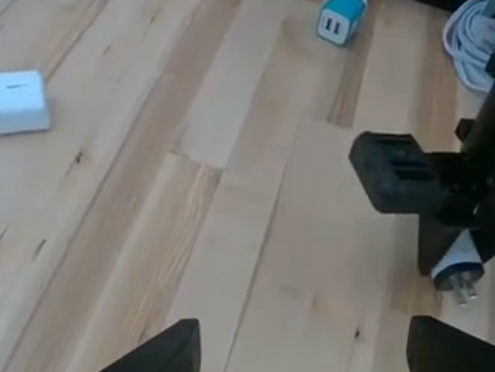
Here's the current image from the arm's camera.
If the camera were rotated 180 degrees about its viewing axis, would the white cube at (9, 93) appear to the right of the gripper?
Answer: Yes.
To fix the centring error on the cyan cube at (344, 8), should the camera be rotated left or right?
Answer: Right.
Taking max over x of the image's centre point and the cyan cube at (344, 8), which would be picked, the centre or the object?
Answer: The object.
